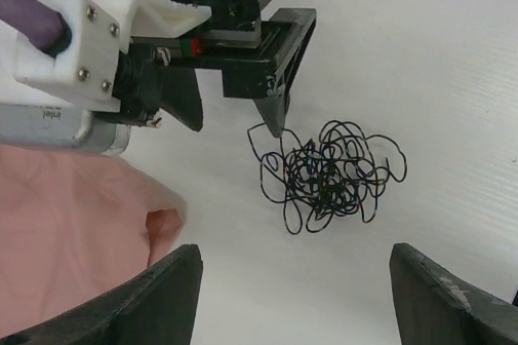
the pink cloth @ x=7, y=229 forward offset from the fingertips along the tool axis: 142 mm
the pink cloth @ x=7, y=229 L/R of the fingertips: left
